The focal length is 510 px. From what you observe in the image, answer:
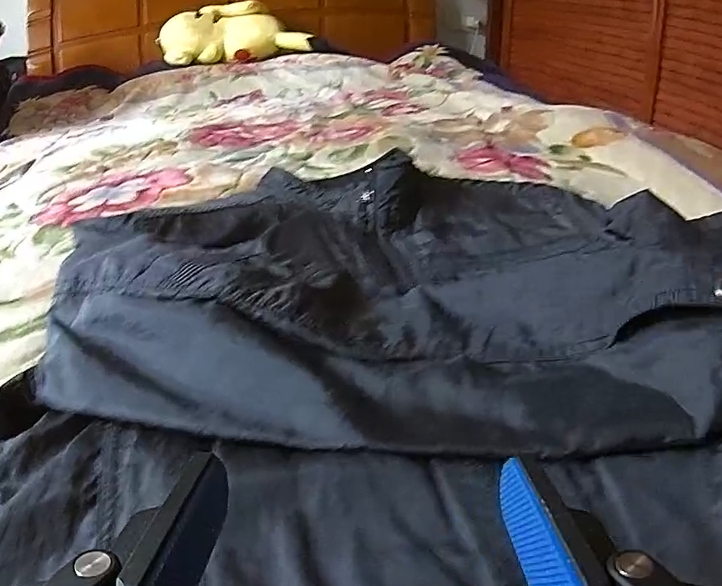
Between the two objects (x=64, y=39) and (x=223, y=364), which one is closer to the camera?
(x=223, y=364)

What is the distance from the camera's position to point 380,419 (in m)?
0.228

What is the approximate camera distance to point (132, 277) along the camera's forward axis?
12.16 inches

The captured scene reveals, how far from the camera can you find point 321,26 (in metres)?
1.554

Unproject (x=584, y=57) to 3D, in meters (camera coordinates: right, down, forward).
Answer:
(0.562, -0.606, 1.121)

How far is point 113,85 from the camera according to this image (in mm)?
1261

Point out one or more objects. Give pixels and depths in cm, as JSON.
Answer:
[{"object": "dark navy jacket", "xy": [377, 310], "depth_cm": 31.9}, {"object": "yellow plush toy", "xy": [227, 31], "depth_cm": 133.2}]

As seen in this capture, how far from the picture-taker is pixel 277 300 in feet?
0.974

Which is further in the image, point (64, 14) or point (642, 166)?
point (64, 14)

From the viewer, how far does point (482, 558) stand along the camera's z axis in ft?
0.544

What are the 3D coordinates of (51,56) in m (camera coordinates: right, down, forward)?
(-1.009, -0.800, 1.338)

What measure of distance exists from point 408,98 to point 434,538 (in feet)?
3.420

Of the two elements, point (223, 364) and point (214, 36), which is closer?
point (223, 364)

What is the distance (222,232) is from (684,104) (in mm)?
955

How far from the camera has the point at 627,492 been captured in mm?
188

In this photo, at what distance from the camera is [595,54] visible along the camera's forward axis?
3.534 ft

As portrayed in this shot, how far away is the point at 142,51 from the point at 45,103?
0.412 meters

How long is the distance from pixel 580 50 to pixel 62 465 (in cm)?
136.1
